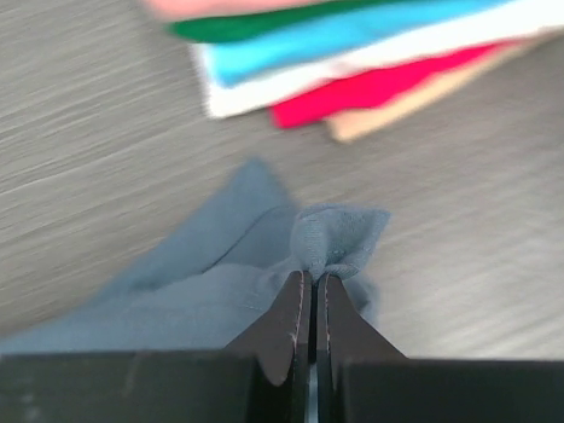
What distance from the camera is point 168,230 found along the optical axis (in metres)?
0.32

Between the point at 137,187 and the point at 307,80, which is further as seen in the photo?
the point at 137,187

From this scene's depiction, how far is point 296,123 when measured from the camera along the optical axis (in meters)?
0.32

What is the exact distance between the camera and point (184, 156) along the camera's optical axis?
33.0cm

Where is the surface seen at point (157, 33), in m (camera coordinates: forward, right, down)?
(0.355, -0.089, -0.128)

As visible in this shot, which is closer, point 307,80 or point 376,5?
point 376,5

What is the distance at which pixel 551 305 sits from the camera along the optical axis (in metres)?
0.28

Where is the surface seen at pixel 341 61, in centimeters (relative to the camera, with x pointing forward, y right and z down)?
(27.5, 3.5, -8.7)

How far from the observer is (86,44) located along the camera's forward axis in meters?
0.36

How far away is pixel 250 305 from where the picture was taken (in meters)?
0.30

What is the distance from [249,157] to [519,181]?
0.18m

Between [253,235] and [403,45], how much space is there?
0.15 meters

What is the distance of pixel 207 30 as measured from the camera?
0.815 ft

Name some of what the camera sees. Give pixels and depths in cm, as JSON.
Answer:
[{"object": "teal shirt", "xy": [335, 33], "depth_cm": 25.3}, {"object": "red shirt", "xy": [359, 90], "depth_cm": 29.4}, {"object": "white shirt", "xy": [298, 73], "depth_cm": 28.2}]

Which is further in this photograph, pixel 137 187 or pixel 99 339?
pixel 137 187

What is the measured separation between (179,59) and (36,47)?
0.10m

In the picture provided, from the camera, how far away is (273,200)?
0.32 m

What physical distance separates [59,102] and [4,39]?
0.07 metres
